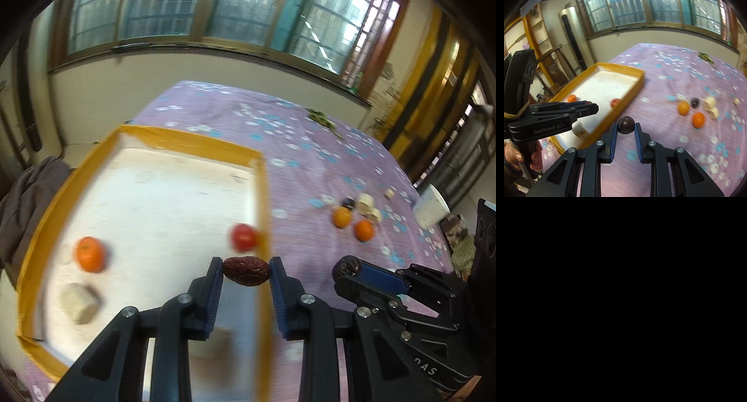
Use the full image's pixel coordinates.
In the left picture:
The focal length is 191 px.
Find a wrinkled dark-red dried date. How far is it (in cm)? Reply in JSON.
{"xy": [246, 272], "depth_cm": 11.2}
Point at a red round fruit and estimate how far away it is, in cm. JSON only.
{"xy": [244, 236], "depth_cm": 19.1}
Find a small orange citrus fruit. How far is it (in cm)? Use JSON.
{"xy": [90, 253], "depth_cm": 12.7}
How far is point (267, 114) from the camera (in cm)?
47.6
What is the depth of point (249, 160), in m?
0.276
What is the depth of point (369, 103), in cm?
107.5
